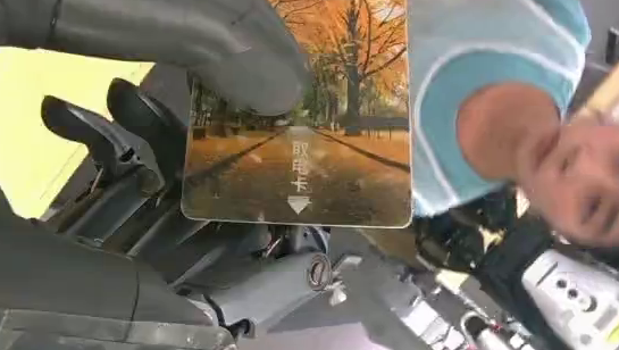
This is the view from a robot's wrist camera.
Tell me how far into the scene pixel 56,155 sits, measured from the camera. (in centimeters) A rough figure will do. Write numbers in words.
Fifty-five centimetres.
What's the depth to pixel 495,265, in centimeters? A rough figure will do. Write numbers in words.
One hundred seventy-five centimetres.
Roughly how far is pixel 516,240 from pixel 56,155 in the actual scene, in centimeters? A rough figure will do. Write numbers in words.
One hundred fifty-nine centimetres.
